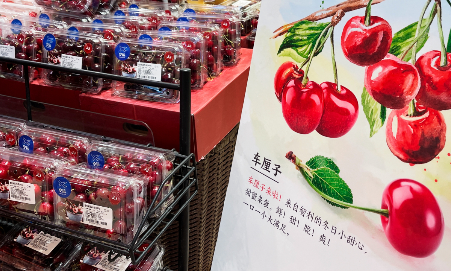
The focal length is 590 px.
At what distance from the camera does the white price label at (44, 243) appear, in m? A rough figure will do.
I'd say 1.13 m.

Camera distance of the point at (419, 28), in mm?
It's roughly 792 mm from the lens.

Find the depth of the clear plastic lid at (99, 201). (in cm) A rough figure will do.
It's 94 cm away.

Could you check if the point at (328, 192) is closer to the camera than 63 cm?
no

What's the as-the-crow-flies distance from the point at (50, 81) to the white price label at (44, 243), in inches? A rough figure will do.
My estimate is 13 in.

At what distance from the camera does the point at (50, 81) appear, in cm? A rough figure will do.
122 cm from the camera.

